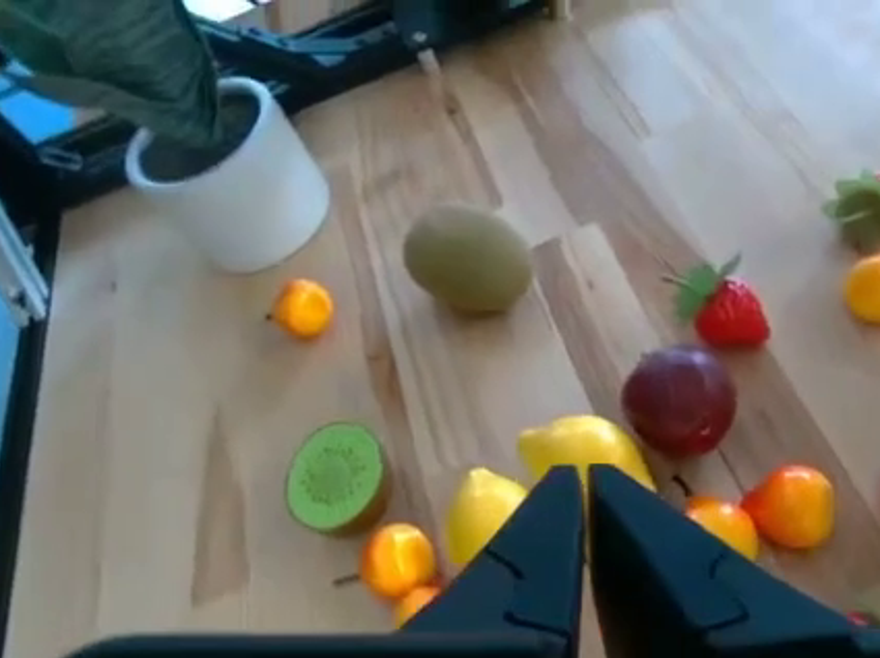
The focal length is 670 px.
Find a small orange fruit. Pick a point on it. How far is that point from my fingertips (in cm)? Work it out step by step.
Where the fingertips would meet: at (595, 488), depth: about 10.9 cm
Small orange fruit: at (301, 309), depth: about 37.0 cm
Ahead = object depth - fingertip depth = 37.0 - 10.9 = 26.1 cm
Right of the fingertips: about -13.7 cm
Down from the fingertips: about -5.4 cm
Straight-line distance = sqrt(ahead^2 + right^2 + down^2) = sqrt(26.1^2 + (-13.7)^2 + (-5.4)^2) = 30.0 cm
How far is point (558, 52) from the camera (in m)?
0.471
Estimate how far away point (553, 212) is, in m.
0.393
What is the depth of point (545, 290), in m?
0.365
